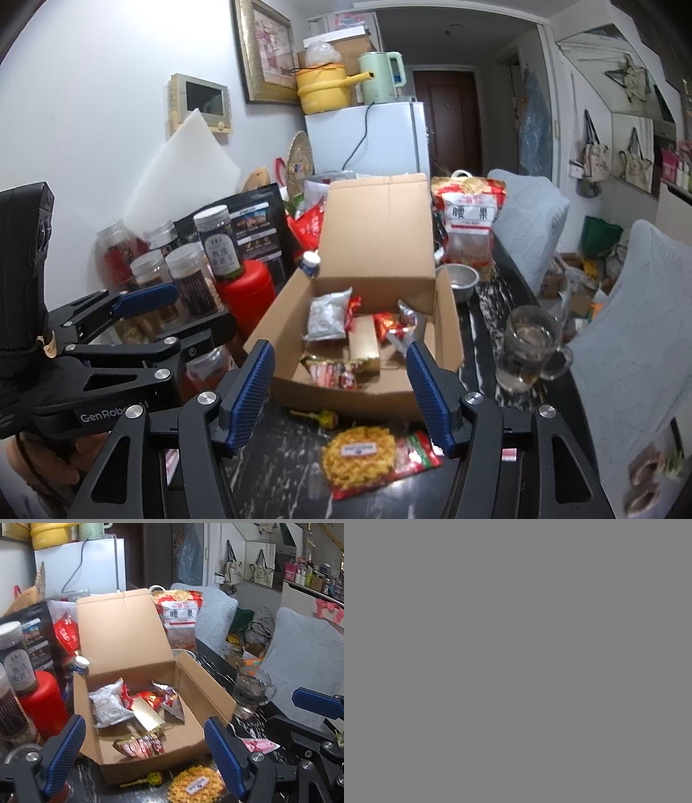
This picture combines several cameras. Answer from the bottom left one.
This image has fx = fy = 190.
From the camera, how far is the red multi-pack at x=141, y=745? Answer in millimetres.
Close to 318 millimetres.
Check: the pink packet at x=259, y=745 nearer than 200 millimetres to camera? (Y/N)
N.
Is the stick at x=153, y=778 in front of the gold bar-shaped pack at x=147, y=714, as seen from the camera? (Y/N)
Y.
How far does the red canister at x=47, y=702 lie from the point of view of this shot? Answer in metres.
Roughly 0.278 metres from the viewpoint.
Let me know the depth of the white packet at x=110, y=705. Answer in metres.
It's roughly 0.370 metres from the lens.
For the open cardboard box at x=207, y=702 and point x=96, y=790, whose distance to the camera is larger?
I'd go with the open cardboard box at x=207, y=702.
